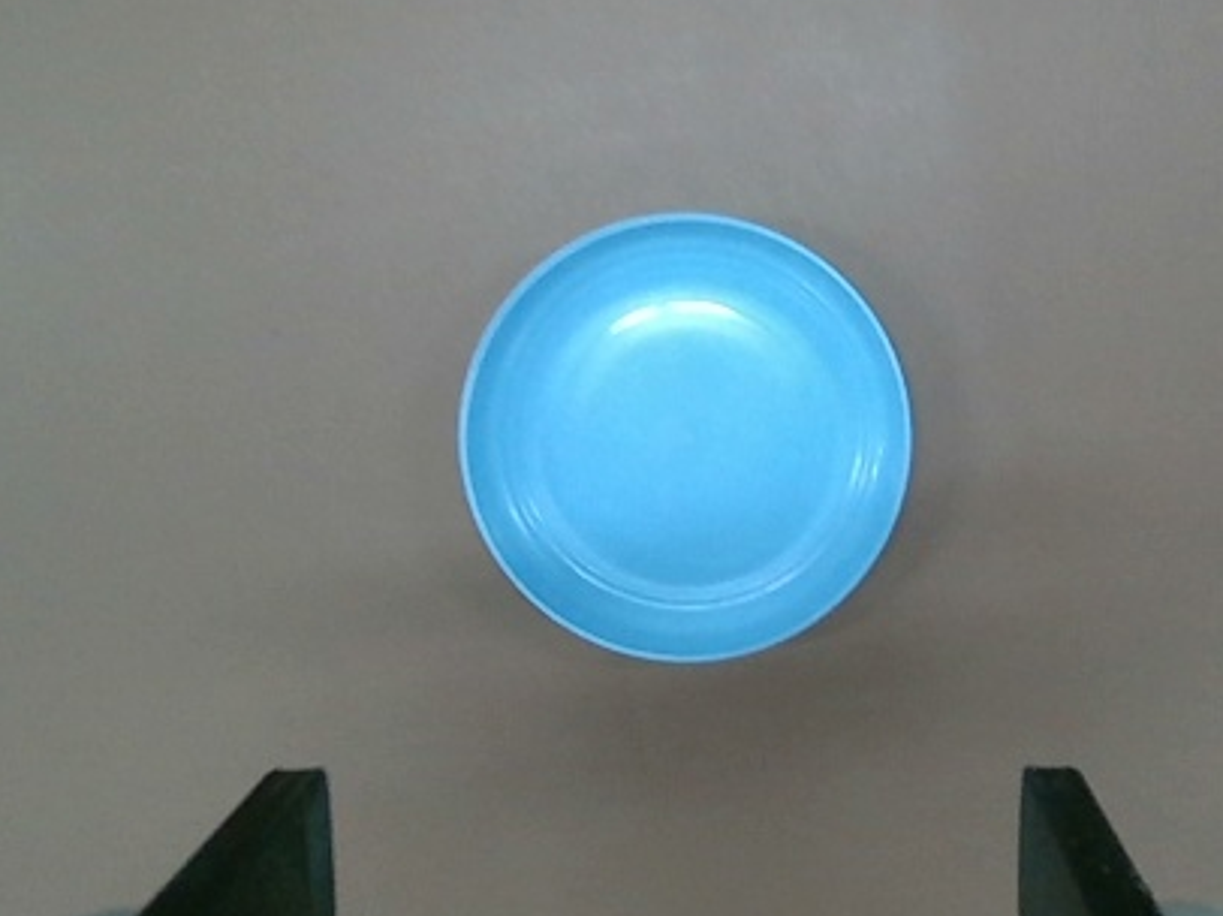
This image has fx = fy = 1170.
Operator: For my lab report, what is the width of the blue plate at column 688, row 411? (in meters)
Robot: ~0.196 meters
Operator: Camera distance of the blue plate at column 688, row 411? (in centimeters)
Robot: ~53.0 centimeters
